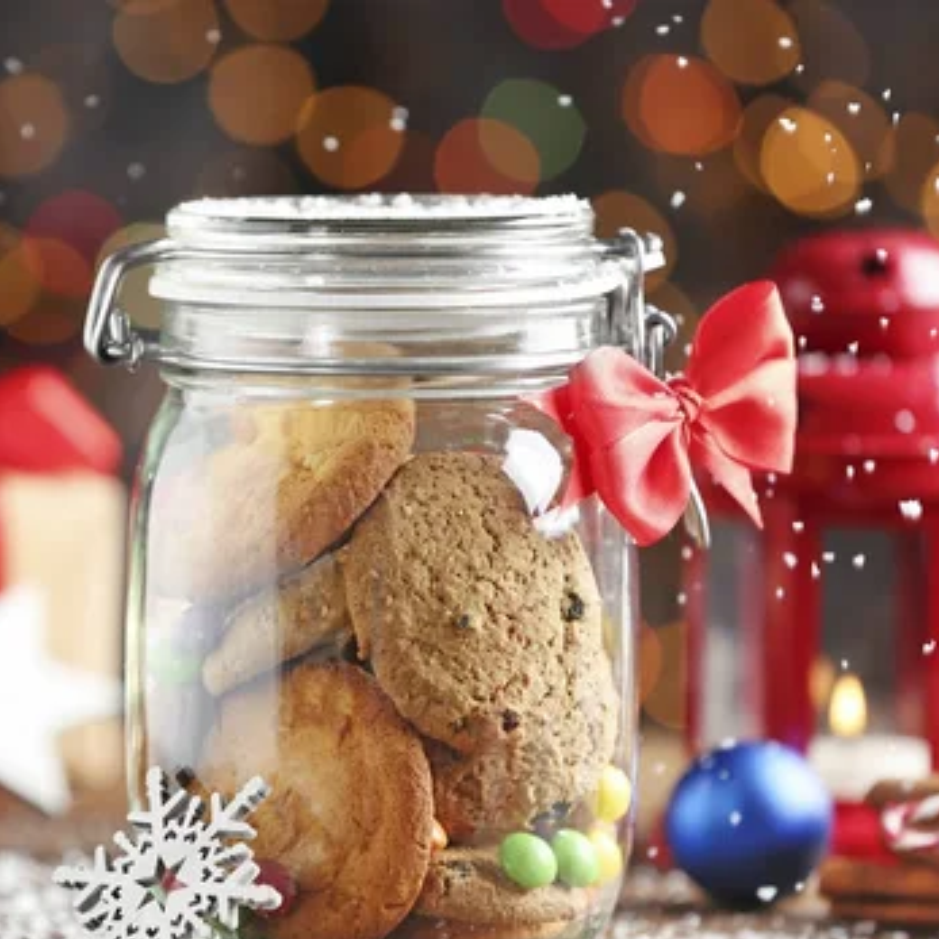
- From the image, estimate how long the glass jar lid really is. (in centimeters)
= 12.0
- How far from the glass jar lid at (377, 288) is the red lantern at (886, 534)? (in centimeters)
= 17.9
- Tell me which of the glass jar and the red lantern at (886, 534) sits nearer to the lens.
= glass jar
